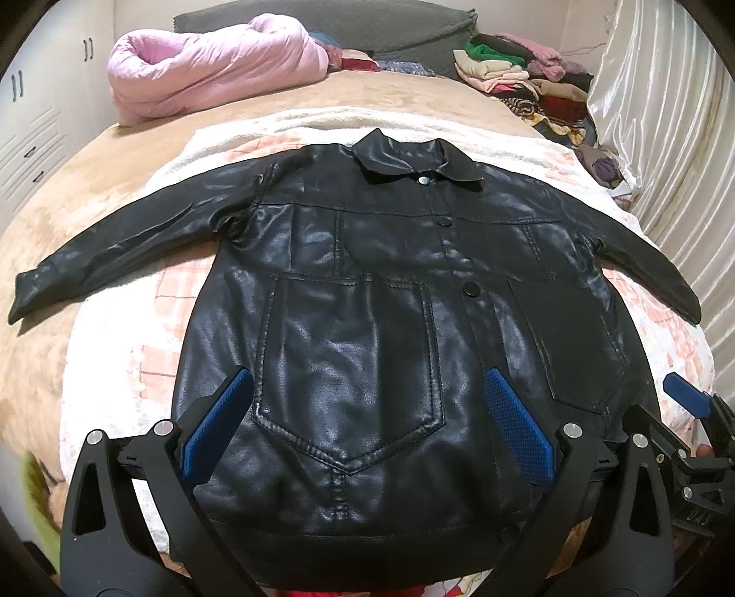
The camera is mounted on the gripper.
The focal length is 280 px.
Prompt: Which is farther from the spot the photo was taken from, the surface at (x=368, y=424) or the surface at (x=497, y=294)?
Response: surface at (x=497, y=294)

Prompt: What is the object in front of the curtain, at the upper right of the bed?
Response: A pile of folded clothes

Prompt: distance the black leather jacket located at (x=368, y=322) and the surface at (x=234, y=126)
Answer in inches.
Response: 22.3

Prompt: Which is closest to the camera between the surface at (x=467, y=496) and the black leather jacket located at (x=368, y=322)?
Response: surface at (x=467, y=496)

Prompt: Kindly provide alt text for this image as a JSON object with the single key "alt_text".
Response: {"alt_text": "A black jacket with a collar and large front pockets spread flat on a bed, seen from behind a gripper with blue pads."}

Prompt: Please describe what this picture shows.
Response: A black, leather-look jacket is laid out with its sleeves spread on a bed, with bedding and folded clothes behind it and black gripper parts with blue pads in the foreground.

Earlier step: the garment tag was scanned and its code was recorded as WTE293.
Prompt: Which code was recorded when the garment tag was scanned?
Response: The recorded code was WTE293.

